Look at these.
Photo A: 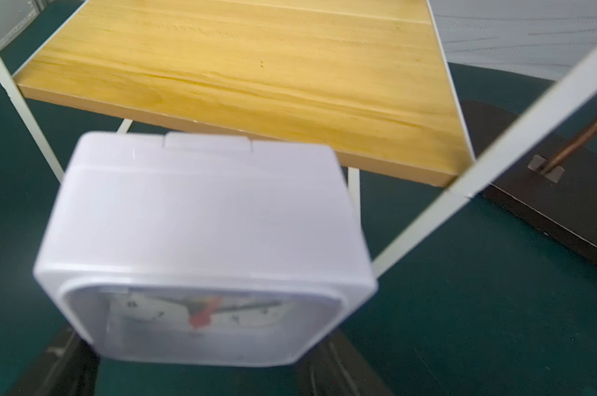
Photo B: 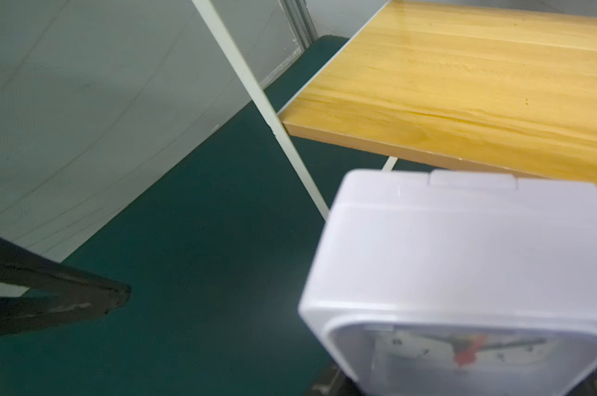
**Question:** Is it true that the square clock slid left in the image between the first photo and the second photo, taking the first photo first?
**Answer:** No

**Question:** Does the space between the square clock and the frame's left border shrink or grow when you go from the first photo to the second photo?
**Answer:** Grow

